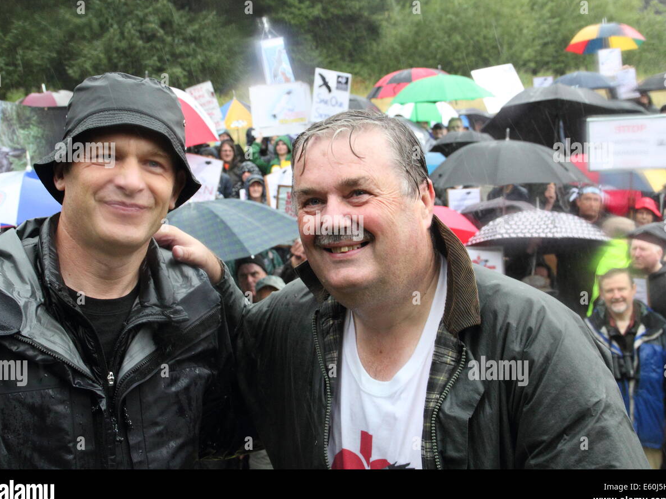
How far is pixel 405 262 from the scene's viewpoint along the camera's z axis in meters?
2.22

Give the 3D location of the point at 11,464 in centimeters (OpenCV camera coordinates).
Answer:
(-94, 63, 216)

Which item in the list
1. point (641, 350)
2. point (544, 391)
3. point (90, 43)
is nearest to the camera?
point (544, 391)

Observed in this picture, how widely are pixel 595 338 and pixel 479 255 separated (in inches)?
129

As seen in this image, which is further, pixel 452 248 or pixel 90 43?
pixel 90 43

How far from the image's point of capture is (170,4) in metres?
26.7

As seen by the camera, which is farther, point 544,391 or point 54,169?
point 54,169

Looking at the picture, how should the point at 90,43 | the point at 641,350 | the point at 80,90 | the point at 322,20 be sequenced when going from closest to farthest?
the point at 80,90, the point at 641,350, the point at 90,43, the point at 322,20

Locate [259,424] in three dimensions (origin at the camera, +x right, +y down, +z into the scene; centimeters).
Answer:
(-27, 64, 270)

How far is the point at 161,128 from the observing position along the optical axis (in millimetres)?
2332

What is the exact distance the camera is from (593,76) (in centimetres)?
1462

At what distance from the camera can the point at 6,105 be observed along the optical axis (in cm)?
656

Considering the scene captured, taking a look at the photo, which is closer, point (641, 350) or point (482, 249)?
point (641, 350)

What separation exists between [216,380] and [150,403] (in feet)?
1.17

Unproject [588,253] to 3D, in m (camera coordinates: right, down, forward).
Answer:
(1.89, 0.03, 5.45)

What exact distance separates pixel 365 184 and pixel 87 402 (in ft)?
3.52

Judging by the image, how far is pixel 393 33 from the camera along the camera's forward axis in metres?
32.3

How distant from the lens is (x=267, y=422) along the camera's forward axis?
266 cm

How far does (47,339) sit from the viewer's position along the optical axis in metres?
2.18

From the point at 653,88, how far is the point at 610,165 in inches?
325

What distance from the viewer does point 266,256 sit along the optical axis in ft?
23.2

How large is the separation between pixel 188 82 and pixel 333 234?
25.6m
